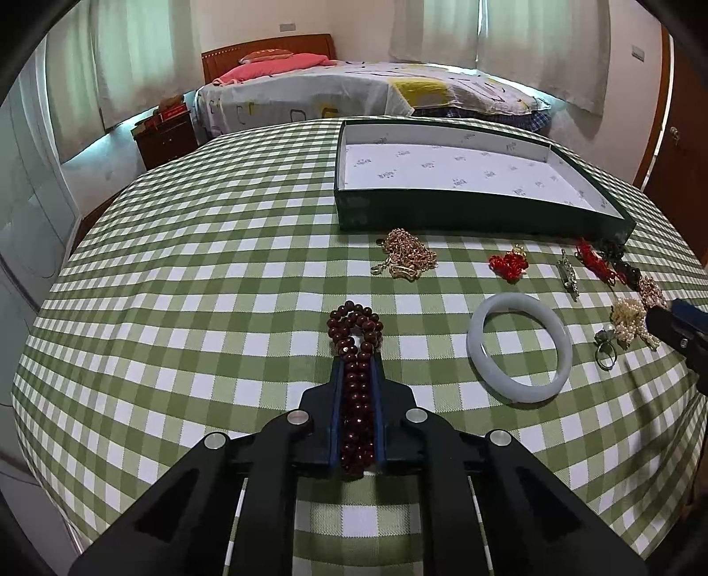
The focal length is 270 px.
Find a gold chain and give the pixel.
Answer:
[405,259]

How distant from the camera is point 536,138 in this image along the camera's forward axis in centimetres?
48.9

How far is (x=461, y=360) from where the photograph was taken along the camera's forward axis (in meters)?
0.134

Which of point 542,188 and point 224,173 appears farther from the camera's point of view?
point 224,173

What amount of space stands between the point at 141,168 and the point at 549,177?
2.636 m

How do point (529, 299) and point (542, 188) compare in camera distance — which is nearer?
point (529, 299)

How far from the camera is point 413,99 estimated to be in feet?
1.782

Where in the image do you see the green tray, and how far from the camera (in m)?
(478, 219), 0.192 m

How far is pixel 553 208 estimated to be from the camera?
6.91 inches

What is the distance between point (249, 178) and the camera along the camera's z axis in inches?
11.03

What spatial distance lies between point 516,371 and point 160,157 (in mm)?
2284

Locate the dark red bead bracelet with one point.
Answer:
(356,336)

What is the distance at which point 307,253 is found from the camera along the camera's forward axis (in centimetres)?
19.0

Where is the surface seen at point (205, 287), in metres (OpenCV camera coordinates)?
(-0.109, -0.007, 0.173)

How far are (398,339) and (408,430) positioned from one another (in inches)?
3.00

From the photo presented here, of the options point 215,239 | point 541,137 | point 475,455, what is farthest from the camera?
point 541,137

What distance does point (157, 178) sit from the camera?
13.46 inches

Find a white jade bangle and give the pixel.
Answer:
[518,348]

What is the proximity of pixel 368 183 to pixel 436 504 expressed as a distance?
25.8 centimetres

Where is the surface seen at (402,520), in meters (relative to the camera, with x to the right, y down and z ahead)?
(0.019, 0.095, 0.085)

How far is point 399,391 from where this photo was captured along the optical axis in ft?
0.290
